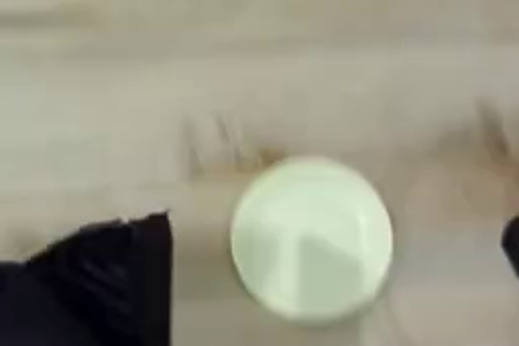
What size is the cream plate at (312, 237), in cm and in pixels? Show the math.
Physical size ≈ 11.7 cm
Opposite edges: (310, 157), (310, 322)
Size in the image = 322 - 157 = 165 px
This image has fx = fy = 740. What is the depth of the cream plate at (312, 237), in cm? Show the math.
Distance from the camera = focal length × physical size / size in the image = 740 × 11.7 / 165 = 52.5 cm
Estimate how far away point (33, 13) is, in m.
0.55
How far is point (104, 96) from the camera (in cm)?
53.9
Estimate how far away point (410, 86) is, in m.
0.55
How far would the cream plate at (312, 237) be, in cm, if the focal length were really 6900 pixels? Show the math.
Distance from the camera = focal length × physical size / size in the image = 6900 × 11.7 / 165 = 489.3 cm
